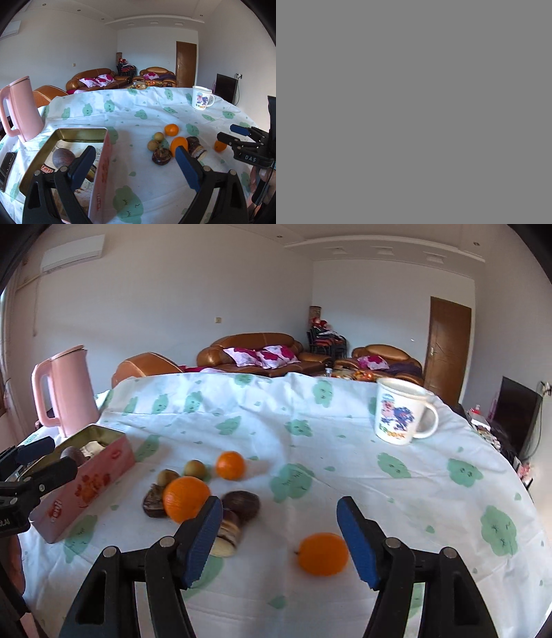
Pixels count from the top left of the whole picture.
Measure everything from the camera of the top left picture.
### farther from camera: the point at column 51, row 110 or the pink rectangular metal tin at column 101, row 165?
the point at column 51, row 110

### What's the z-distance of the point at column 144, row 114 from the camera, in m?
approx. 0.380m

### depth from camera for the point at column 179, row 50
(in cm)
approx. 339.2cm

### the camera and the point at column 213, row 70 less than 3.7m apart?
yes

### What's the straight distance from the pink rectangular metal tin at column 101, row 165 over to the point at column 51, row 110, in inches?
approx. 15.2in

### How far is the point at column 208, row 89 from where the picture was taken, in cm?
approx. 40.7cm

